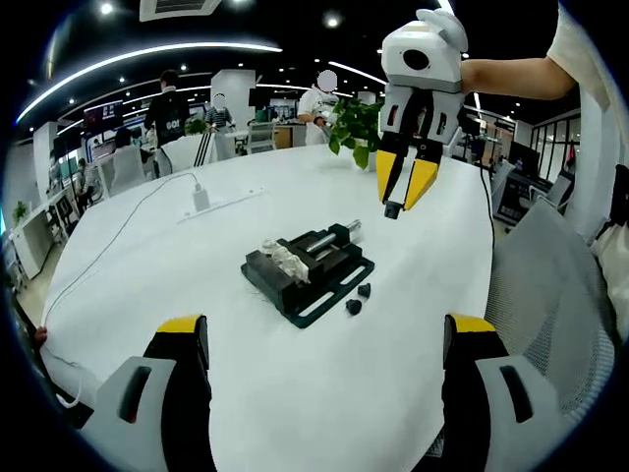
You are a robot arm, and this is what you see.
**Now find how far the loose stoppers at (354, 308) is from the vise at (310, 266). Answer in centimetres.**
About 7.1 cm.

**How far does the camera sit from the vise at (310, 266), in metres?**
About 0.240 m.

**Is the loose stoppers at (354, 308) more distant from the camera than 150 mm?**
Yes.

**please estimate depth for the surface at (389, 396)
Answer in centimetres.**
About 13.7 cm.

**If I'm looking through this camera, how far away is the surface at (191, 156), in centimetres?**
About 93.0 cm.

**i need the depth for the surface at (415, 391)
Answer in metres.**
About 0.137 m.

